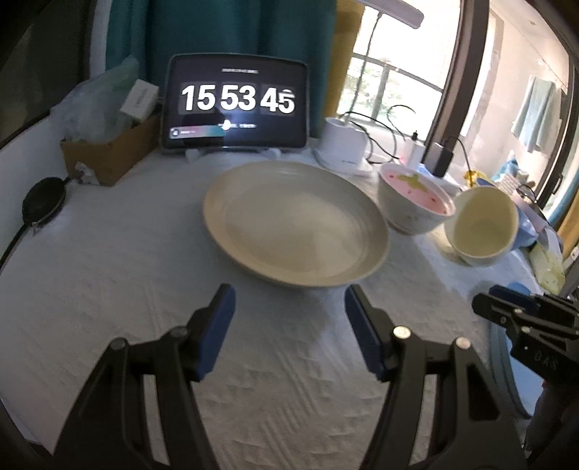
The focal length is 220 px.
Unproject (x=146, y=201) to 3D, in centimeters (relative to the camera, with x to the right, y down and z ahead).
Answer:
(-16.8, -3.8, 22.3)

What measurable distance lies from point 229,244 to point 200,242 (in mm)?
31

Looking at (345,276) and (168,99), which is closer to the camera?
(345,276)

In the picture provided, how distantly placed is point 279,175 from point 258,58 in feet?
0.752

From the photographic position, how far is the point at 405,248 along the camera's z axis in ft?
0.796

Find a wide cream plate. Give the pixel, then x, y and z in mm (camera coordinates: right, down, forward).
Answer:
[295,224], at (8, -10, 239)

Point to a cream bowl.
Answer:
[481, 226]

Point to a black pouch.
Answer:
[43, 203]

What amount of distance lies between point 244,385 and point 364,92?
2102mm

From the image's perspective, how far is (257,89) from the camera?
31.1 cm

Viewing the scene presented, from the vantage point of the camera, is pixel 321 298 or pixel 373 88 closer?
pixel 321 298

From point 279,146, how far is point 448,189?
0.383 metres

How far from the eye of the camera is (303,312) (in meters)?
0.166

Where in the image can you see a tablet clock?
(235, 101)

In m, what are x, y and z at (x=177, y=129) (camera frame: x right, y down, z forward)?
(-0.172, -0.163, 0.287)

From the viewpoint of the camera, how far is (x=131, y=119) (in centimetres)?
21.4

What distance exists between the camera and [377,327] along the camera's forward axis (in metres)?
0.077

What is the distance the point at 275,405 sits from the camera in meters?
0.110

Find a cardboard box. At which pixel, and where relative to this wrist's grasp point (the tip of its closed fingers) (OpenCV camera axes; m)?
[105, 152], offset (-0.231, -0.138, 0.066)

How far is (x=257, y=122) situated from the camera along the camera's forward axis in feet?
1.076

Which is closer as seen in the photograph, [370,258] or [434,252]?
[370,258]

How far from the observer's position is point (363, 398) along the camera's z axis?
4.67 inches
